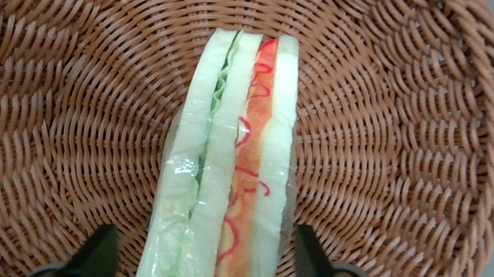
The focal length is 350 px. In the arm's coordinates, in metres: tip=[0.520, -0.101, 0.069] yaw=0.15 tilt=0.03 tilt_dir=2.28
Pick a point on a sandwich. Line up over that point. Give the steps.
Sandwich: pixel (227, 191)
Where the gripper would land: (208, 234)
Offset right in the image ≈ 0.011 m
Offset up in the image ≈ 0.030 m
Image right, in the arm's axes = (cos(yaw), sin(yaw)) = (cos(0.15), sin(0.15)) = (0.989, 0.149)
Image up, in the arm's axes = (-sin(yaw), cos(yaw)) = (-0.149, 0.989)
Move = offset right × image right + offset up × image up = 0.011 × (0.989, 0.149) + 0.030 × (-0.149, 0.989) = (0.006, 0.031) m
Target = tip + move = (0.520, -0.101) + (0.006, 0.031) = (0.526, -0.070) m
Distance to move = √(0.006² + 0.031²) = 0.032 m
Lined up before the move (within 0.02 m)? 0.032 ≥ 0.02, so no
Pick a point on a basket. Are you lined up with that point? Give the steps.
Basket: pixel (54, 84)
Where the gripper would land: (208, 234)
Offset right in the image ≈ -0.097 m
Offset up in the image ≈ 0.070 m
Image right, in the arm's axes = (cos(yaw), sin(yaw)) = (cos(0.15), sin(0.15)) = (0.989, 0.149)
Image up, in the arm's axes = (-sin(yaw), cos(yaw)) = (-0.149, 0.989)
Move = offset right × image right + offset up × image up = -0.097 × (0.989, 0.149) + 0.070 × (-0.149, 0.989) = (-0.106, 0.055) m
Target = tip + move = (0.520, -0.101) + (-0.106, 0.055) = (0.414, -0.046) m
Distance to move = √((-0.106)² + 0.055²) = 0.119 m
Lined up (within 0.02 m)? 0.119 ≥ 0.02, so no
